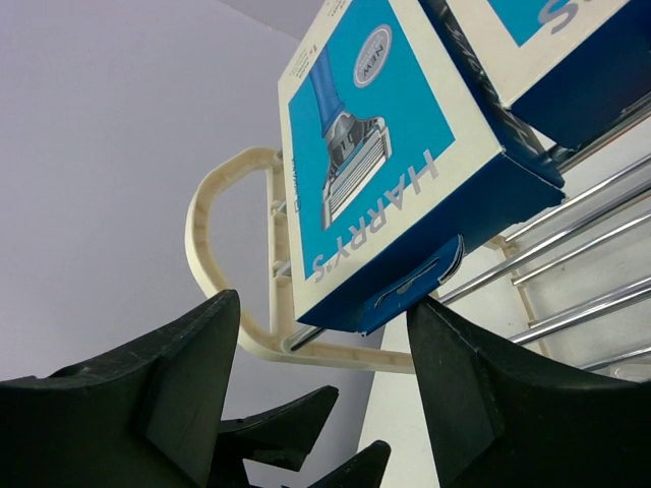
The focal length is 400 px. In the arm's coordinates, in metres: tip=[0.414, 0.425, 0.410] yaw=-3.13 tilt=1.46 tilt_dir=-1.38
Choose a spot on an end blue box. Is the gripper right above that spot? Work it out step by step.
End blue box: at (376, 151)
Where the gripper would land: (339, 298)
Error right in the picture: about 0.030 m
Error up in the picture: about 0.050 m
Picture right, in the arm's axes = (cos(yaw), sin(yaw)) = (cos(-3.13), sin(-3.13)) = (-1.000, -0.012)
Picture up, in the arm's axes = (-sin(yaw), cos(yaw)) = (0.012, -1.000)
Move = error right * picture right + error up * picture up = 0.030 * (-1.000, -0.012) + 0.050 * (0.012, -1.000) = (-0.029, -0.050) m
New position = tip + move = (0.414, 0.425) + (-0.029, -0.050) = (0.385, 0.375) m
Length of the move = sqrt((-0.029)^2 + (-0.050)^2) = 0.058 m
Lined up (within 0.02 m)? 0.058 >= 0.02, so no
